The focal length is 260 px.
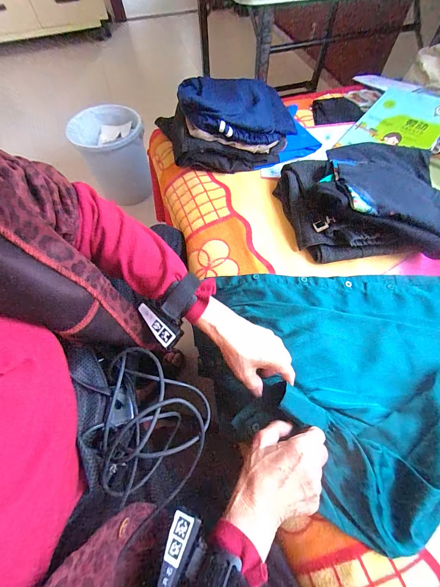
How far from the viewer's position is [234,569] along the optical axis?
0.849 ft

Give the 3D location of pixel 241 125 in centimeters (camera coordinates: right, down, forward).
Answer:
(4.8, -37.8, 56.1)

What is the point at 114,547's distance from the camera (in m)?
0.286

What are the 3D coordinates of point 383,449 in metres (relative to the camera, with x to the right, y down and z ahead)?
(0.213, 0.201, 0.346)

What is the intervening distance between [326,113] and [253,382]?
2.526 feet

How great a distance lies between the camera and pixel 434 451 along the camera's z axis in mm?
335

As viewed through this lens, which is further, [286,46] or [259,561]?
[286,46]

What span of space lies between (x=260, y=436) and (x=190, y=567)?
0.450 ft

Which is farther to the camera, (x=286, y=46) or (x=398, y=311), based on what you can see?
(x=286, y=46)

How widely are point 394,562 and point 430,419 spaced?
167mm

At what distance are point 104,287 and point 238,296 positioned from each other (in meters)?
0.236

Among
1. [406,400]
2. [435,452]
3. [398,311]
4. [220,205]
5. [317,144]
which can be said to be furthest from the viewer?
[317,144]

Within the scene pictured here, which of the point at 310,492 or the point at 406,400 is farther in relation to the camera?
the point at 406,400

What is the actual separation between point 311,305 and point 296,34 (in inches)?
31.89

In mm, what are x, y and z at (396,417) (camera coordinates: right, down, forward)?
(243, 168, 363)

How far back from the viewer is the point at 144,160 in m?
1.011

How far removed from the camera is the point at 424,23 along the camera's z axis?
2.469 ft

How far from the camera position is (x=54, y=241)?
24.7 centimetres

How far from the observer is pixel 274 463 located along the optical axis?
312 millimetres

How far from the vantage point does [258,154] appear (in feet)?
1.972

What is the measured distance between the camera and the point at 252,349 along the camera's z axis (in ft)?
1.113

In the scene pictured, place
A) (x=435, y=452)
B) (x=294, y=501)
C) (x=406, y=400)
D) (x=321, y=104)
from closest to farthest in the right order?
(x=294, y=501), (x=435, y=452), (x=406, y=400), (x=321, y=104)

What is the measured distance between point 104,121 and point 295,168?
0.923 meters
